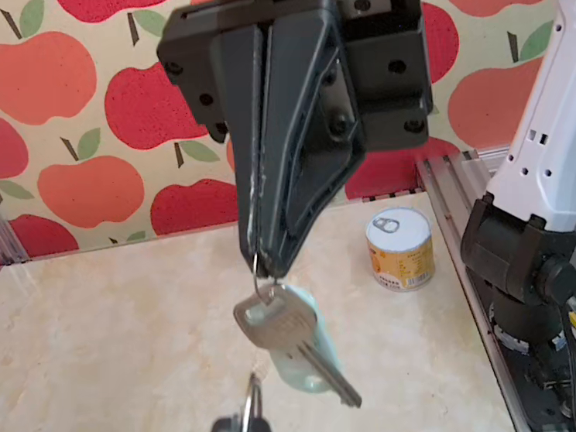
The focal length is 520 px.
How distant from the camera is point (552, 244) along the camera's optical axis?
46.2cm

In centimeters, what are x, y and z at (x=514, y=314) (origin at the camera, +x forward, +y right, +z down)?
(51.6, 20.6, 8.1)

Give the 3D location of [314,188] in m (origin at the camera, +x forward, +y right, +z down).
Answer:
(0.187, 0.009, -0.010)

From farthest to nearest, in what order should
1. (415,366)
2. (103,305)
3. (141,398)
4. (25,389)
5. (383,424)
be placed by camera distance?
(103,305), (25,389), (141,398), (415,366), (383,424)

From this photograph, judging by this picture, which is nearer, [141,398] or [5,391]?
[141,398]

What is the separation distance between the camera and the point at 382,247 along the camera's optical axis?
623mm

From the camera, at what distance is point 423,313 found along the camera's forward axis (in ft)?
2.049

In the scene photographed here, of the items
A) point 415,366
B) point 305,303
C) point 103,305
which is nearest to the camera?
point 305,303

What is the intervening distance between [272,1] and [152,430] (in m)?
0.508

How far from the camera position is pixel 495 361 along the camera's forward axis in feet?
1.848

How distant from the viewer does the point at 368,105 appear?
0.197 metres

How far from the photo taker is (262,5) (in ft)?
0.603

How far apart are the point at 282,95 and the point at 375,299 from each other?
0.517 metres

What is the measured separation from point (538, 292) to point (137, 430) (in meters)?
0.424

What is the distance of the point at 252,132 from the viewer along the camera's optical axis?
165 mm

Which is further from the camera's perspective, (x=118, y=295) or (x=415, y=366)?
(x=118, y=295)

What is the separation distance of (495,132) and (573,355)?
1.233 ft

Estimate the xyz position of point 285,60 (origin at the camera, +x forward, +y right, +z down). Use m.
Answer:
(0.167, -0.001, -0.048)

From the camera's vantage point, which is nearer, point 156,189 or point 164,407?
point 164,407

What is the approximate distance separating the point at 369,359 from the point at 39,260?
582 millimetres

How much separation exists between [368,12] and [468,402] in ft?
1.469

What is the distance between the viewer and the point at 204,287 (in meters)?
0.731

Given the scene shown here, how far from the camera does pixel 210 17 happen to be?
0.628ft
